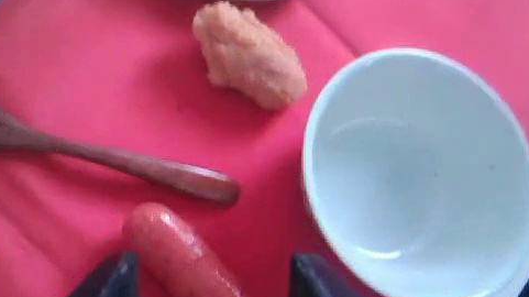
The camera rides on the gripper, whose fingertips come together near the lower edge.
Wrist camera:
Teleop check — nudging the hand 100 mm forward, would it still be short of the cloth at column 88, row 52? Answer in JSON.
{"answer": true}
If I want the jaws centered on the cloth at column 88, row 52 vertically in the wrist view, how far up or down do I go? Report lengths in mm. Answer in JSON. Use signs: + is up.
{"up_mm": 20}
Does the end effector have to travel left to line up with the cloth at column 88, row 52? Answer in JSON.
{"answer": true}
